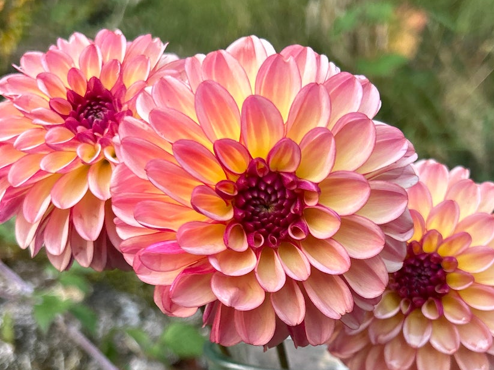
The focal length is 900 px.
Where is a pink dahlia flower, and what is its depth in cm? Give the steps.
Location: (263, 192)
Edge pixels: (162, 77), (361, 306)
Apparent size = √((361 − 162)² + (306 − 77)²) = 303 px
Actual size ≈ 8.6 cm
Distance from the camera = focal length × actual size / apparent size = 900 × 8.6 / 303 = 25.5 cm
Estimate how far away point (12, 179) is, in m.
0.276
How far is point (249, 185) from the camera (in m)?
0.259
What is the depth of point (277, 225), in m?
0.256
